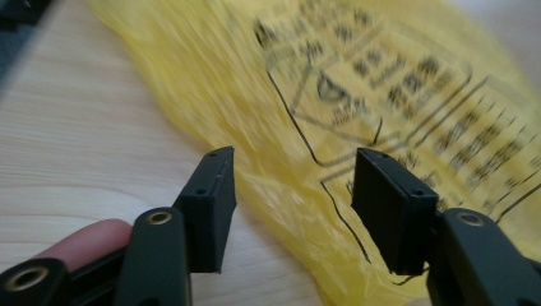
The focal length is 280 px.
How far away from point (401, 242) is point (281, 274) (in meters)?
0.069

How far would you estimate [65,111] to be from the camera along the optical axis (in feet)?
0.486

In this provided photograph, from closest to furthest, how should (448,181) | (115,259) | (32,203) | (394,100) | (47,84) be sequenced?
(115,259) → (32,203) → (47,84) → (448,181) → (394,100)

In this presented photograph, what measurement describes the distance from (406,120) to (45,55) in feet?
0.800

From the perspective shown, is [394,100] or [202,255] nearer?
[202,255]

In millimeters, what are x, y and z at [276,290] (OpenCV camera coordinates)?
(3, 62, 123)

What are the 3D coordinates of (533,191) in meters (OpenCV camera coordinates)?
(0.188, 0.028, 0.195)

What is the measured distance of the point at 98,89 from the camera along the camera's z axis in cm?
16.1

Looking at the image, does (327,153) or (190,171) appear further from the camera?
(327,153)

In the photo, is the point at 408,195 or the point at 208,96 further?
the point at 208,96

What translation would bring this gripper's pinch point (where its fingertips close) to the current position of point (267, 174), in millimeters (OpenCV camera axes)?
(-12, 5, 42)

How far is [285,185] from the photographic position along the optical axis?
0.153 meters

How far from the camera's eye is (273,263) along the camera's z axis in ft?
0.424

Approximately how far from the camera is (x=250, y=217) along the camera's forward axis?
0.139 meters

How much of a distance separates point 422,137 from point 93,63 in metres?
0.228

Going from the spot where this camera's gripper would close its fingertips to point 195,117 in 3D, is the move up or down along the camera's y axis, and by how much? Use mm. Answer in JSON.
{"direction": "up", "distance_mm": 27}

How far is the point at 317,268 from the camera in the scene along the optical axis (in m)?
0.130

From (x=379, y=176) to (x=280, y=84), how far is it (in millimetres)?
127

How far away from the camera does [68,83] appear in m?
0.158

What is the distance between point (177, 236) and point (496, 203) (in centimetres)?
21.0

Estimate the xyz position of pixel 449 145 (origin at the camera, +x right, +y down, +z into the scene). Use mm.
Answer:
(133, -5, 202)

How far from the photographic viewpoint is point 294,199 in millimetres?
149

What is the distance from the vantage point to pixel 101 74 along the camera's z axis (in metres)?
0.167

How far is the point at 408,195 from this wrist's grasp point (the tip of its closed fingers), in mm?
48

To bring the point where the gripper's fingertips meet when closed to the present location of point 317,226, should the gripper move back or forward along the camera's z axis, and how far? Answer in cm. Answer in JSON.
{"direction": "forward", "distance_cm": 3.1}

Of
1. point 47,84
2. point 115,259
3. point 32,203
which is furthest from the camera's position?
point 47,84
